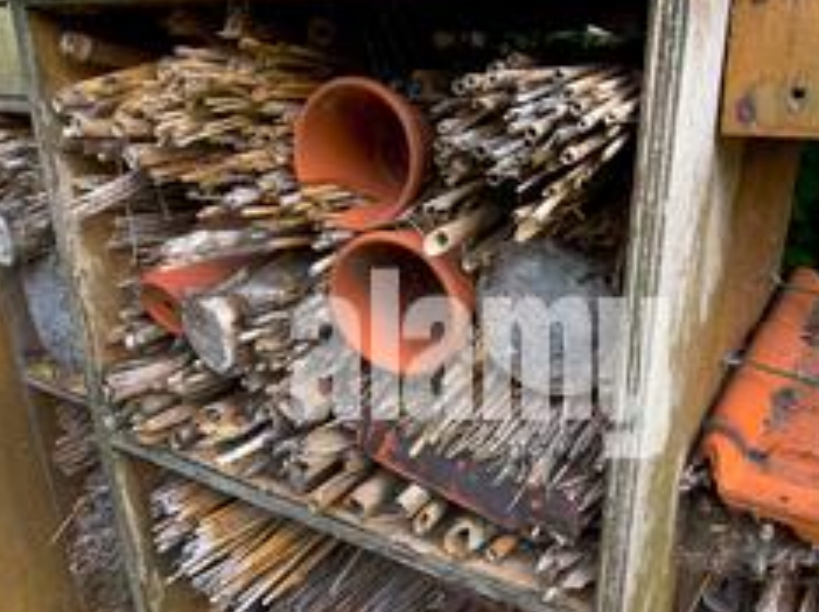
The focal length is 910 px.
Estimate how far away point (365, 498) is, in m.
0.863
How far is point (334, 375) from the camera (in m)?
0.861
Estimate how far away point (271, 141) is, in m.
0.849
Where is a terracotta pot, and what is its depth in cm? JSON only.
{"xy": [362, 148], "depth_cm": 86.2}
